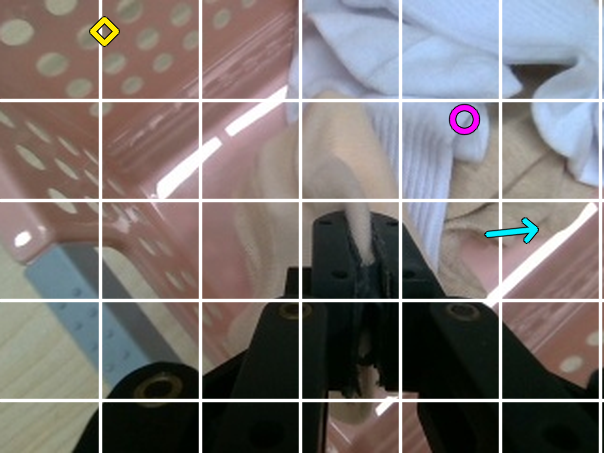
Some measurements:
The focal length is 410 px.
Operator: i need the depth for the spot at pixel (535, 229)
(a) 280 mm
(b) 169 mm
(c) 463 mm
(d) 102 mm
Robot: (b)
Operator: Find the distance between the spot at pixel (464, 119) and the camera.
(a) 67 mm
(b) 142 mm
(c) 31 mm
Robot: (b)
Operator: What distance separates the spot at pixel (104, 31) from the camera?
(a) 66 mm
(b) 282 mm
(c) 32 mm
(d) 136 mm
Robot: (d)
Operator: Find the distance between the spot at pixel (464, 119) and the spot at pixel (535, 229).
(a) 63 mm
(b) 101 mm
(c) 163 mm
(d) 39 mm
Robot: (a)
